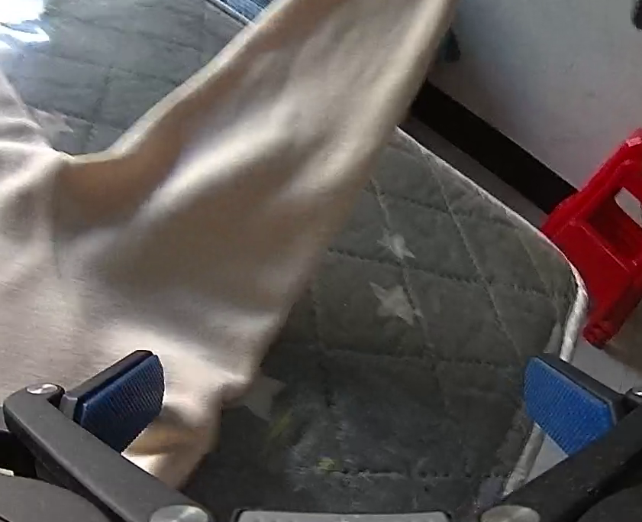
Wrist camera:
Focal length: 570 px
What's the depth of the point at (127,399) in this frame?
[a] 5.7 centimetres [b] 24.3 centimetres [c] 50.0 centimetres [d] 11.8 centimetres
d

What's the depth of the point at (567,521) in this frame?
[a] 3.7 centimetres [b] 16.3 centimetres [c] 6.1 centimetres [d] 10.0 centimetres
c

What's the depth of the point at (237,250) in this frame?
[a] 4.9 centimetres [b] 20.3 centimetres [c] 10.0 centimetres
b

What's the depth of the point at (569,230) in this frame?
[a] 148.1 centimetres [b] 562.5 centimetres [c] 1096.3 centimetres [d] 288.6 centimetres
a

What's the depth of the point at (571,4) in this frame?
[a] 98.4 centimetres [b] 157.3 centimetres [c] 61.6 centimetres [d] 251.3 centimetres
b

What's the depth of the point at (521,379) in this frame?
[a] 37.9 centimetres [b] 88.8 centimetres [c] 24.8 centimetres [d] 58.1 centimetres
c

